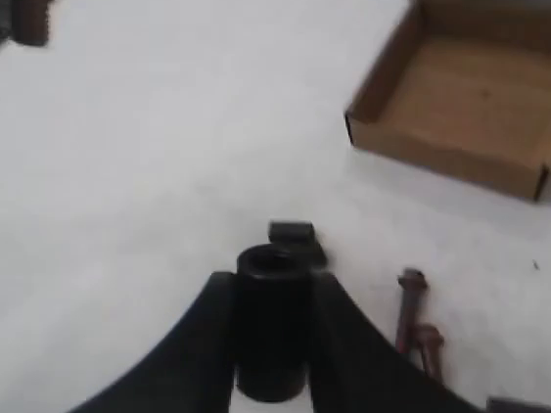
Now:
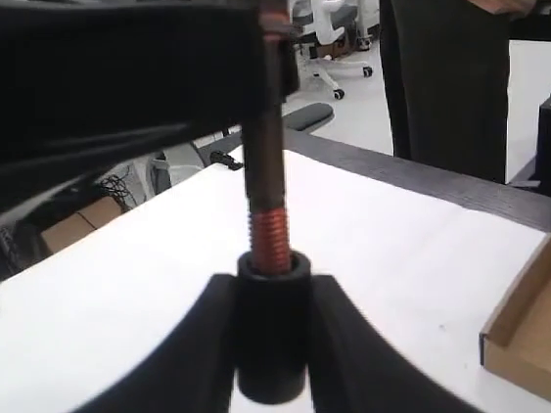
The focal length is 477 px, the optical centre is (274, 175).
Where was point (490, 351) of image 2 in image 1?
[358, 130]
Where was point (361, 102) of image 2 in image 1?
out of view
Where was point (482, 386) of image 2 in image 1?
[352, 160]
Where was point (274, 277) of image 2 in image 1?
moved
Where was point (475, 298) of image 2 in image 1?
[352, 84]
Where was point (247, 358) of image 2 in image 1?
on the gripper
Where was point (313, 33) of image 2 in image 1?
out of view
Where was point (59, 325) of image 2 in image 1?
out of view
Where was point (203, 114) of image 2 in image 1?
moved
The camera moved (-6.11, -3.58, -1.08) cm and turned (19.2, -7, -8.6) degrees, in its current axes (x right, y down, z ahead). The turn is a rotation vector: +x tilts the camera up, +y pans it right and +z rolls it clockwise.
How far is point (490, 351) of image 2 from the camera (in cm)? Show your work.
Same point in image 1: (358, 130)
Lens distortion: small
Corrected for the turn = (358, 130) rotated by (-19.2, 7, 8.6) degrees = (417, 312)
Shift in x = 417 - 490 = -73 px
Pixels from centre = 417 - 274 = 143 px
Depth = (focal length * move right - pixels from centre * move ahead) / shift = (477 * (-6.11) - 143 * (-1.08)) / (-73) = (-2914.47 - (-154.44)) / (-73) = -2760.03 / (-73) = 37.8 cm
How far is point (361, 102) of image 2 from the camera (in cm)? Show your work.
Same point in image 1: out of view, so can't triangulate
Estimated depth: about 277.9 cm
